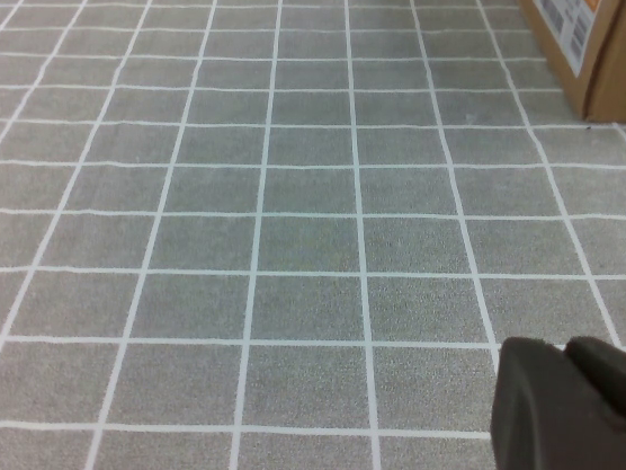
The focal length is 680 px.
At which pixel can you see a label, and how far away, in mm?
(565, 15), 363 mm

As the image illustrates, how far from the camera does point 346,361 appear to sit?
0.811ft

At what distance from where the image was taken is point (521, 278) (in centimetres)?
27.8

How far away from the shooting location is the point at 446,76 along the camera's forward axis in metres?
0.385

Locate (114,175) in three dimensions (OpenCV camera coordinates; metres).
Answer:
(-0.094, -0.028, 0.322)

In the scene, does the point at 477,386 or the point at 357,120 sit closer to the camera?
the point at 477,386

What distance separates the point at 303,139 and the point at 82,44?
0.534 ft

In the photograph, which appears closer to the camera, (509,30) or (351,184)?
(351,184)

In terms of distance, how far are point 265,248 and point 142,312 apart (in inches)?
2.29

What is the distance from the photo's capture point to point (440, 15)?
0.434 metres

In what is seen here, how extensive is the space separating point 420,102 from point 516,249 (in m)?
0.112

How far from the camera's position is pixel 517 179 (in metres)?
0.322

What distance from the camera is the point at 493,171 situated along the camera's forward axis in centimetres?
32.6

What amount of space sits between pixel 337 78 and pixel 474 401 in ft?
0.691

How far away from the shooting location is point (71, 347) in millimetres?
248

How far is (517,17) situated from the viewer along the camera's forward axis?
1.408 feet

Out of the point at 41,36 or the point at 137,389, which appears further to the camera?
the point at 41,36

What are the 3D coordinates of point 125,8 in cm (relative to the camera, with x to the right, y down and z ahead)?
(-12.1, -14.6, 44.3)
